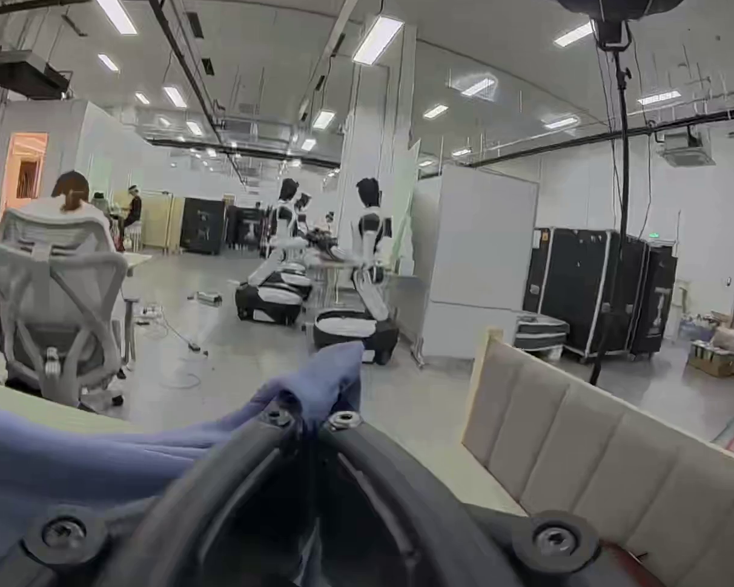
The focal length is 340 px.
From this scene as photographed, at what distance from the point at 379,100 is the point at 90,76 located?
6.232m

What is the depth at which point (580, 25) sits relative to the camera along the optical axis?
12.235 ft

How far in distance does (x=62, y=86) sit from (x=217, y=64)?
3.505 metres

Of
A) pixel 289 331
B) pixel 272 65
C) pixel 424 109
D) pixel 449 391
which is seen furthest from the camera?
pixel 424 109

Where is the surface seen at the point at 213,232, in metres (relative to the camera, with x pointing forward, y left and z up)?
(6.414, 3.099, 1.193)

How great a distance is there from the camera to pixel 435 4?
404.4 centimetres

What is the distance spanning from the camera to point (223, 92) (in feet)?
21.912

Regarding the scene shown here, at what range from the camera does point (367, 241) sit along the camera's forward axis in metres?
2.682

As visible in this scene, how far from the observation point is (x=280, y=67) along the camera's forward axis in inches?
240.48

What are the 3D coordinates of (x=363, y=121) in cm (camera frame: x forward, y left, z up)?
(538.2, -0.3, 291.8)

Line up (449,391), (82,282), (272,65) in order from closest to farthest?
(82,282)
(449,391)
(272,65)

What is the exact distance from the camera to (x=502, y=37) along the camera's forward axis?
4.617 meters

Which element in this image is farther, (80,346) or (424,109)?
(424,109)

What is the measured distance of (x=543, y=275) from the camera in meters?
4.101

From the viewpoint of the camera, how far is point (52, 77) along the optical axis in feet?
11.386

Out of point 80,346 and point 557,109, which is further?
point 557,109

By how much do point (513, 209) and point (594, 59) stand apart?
4.805 m

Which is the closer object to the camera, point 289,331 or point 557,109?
point 289,331

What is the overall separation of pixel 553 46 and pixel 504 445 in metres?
6.594

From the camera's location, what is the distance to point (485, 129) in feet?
24.579

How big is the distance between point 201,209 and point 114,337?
6110 mm

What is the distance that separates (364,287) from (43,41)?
751.4 centimetres

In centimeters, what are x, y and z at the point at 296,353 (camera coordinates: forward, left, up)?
(286.4, 58.7, -51.4)
